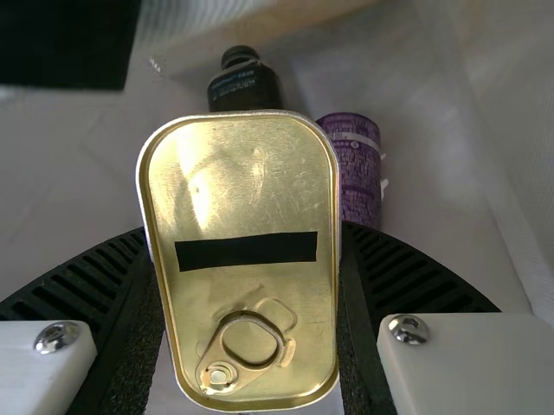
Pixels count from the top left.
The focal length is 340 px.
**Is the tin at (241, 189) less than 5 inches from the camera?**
yes

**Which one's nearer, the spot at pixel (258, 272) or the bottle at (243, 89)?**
the spot at pixel (258, 272)

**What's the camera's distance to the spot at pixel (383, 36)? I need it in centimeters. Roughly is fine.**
34 centimeters

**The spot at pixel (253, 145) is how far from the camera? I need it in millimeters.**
93 millimeters

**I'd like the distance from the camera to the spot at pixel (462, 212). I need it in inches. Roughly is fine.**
10 inches

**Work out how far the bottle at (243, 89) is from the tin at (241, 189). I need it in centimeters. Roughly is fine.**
21 centimeters

